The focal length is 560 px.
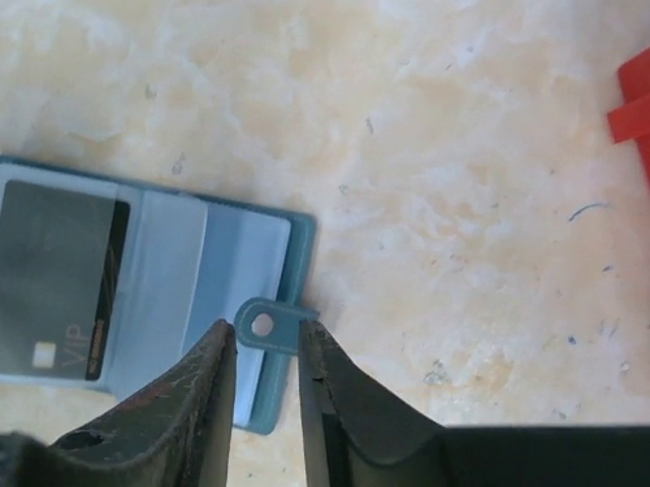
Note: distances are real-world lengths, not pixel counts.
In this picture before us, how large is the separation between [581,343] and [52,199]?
0.812 feet

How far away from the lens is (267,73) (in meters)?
0.263

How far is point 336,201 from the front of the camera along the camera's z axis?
263 mm

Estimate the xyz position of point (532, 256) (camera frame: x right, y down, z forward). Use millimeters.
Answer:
(93, 6, 261)

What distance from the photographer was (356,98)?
262mm

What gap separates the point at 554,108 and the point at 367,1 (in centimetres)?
9.7

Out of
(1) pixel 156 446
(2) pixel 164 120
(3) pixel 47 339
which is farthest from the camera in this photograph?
(2) pixel 164 120

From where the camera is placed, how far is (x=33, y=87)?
10.49 inches

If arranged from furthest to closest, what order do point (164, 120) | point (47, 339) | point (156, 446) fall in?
point (164, 120)
point (47, 339)
point (156, 446)

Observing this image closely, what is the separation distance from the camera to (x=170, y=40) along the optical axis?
264 mm

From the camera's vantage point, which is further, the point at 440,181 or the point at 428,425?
the point at 440,181

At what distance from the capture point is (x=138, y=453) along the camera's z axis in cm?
6.5

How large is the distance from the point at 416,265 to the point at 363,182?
45 millimetres

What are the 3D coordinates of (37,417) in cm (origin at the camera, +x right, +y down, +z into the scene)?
(-14.4, 8.7, 26.9)

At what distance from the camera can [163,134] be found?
265mm

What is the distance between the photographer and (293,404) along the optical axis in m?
0.266

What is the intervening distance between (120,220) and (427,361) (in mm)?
156

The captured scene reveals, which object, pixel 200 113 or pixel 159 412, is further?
pixel 200 113

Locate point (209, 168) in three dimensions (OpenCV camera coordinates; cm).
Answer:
(-5.5, -3.6, 26.5)

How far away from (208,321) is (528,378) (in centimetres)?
14.9

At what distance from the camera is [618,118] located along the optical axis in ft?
0.816

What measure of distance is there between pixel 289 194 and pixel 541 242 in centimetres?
11.6

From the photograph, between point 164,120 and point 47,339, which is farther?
point 164,120
